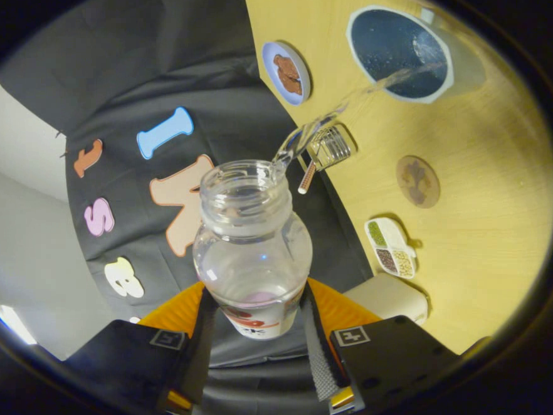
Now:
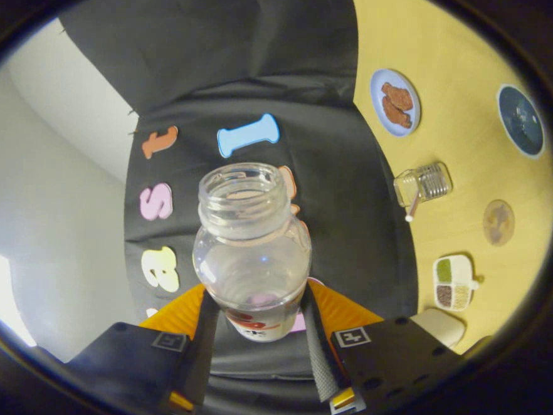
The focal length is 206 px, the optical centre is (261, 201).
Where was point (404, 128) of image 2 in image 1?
[299, 95]
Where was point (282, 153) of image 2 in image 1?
[200, 143]
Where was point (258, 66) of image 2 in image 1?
[168, 62]
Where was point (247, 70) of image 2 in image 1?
[158, 68]
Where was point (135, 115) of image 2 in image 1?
[62, 136]
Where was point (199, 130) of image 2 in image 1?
[120, 138]
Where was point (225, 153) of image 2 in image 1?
[147, 155]
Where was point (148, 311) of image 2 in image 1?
[134, 317]
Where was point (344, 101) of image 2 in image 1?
[253, 78]
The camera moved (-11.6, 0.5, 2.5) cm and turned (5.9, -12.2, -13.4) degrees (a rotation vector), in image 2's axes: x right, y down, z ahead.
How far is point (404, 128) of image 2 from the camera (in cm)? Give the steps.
Same point in image 1: (299, 95)
Lens distortion: too large to triangulate
Estimated depth ≈ 40.3 cm
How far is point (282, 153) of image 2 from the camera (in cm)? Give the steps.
Same point in image 1: (200, 143)
Lens distortion: too large to triangulate
Estimated depth ≈ 82.2 cm
